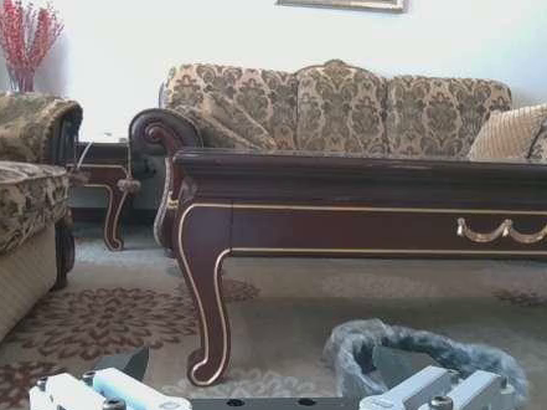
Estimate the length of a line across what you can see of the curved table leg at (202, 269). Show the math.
Actual span ≈ 40.6 cm
Opposite edges: (201, 205), (206, 385)
Span in pixels = √((206 - 201)² + (385 - 205)²) = 180 px
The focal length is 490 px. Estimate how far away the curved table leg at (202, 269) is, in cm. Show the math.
Distance from the camera = focal length × actual span / span in pixels = 490 × 40.6 / 180 = 110.5 cm
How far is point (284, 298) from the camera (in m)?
1.73
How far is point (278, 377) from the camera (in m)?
1.16
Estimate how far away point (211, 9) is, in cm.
293.0
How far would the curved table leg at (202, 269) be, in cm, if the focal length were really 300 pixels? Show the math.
Distance from the camera = focal length × actual span / span in pixels = 300 × 40.6 / 180 = 67.7 cm
